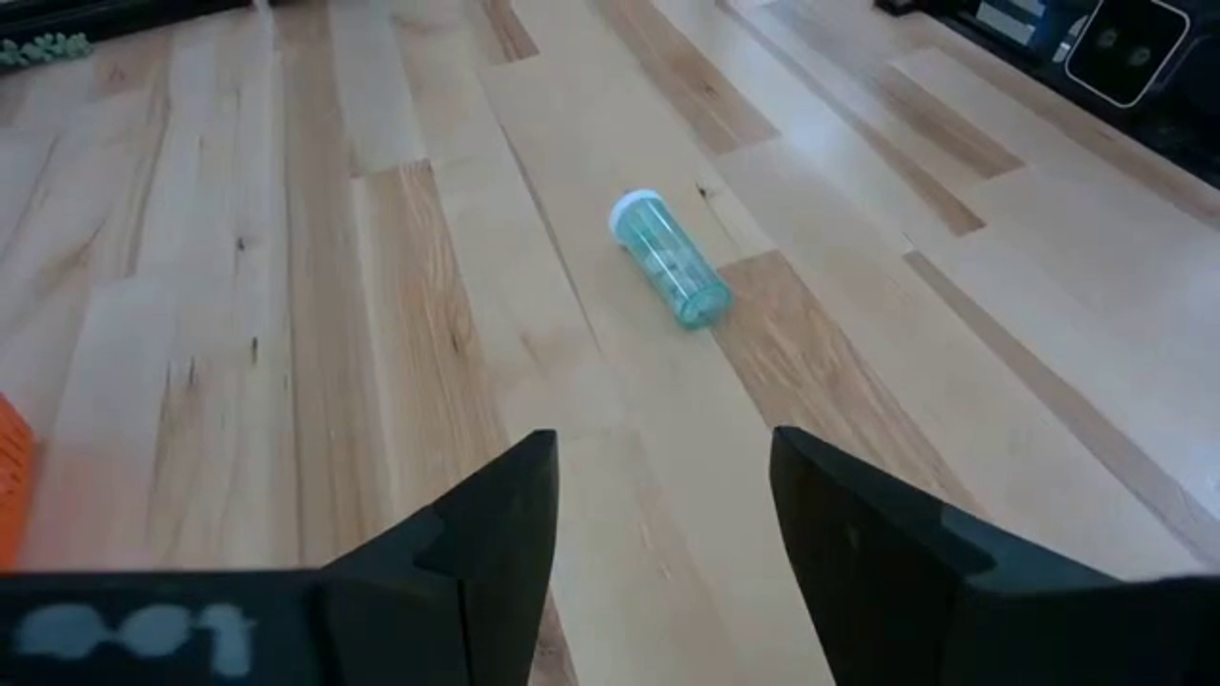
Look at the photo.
the teal bottle aperture needed: 2 centimeters
object length the teal bottle: 6 centimeters
measured depth of the teal bottle: 26 centimeters
